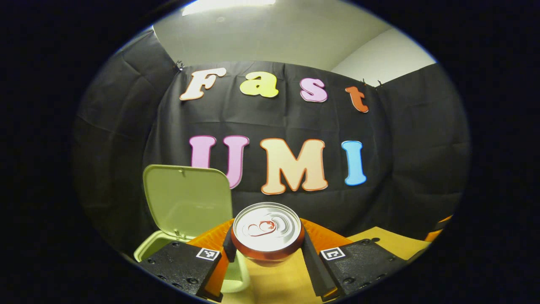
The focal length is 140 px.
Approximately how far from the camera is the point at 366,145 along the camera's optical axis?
0.626 metres

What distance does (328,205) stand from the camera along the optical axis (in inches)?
22.28

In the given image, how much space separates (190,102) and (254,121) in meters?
0.386

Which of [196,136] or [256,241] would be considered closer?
[256,241]

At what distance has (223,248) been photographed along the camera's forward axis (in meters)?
0.071

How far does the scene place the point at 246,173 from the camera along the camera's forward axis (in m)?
0.554

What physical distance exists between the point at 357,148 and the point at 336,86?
0.475 m

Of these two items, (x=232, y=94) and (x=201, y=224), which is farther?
(x=232, y=94)

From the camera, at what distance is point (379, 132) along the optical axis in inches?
25.19

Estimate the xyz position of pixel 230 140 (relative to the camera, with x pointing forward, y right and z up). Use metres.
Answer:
(0.562, -0.170, 0.062)

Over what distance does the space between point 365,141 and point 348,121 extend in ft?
0.562

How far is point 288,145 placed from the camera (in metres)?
0.593

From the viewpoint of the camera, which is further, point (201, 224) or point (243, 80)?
point (243, 80)

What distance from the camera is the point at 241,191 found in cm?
54.2

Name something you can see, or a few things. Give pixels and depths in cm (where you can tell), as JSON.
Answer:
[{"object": "red pop can", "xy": [268, 232], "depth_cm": 9.7}, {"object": "pale green bin", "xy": [154, 248]}]

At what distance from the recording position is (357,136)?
63.2 cm

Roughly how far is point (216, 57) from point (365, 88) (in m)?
1.963

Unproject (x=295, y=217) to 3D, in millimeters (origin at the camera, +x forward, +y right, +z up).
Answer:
(109, 24, -67)
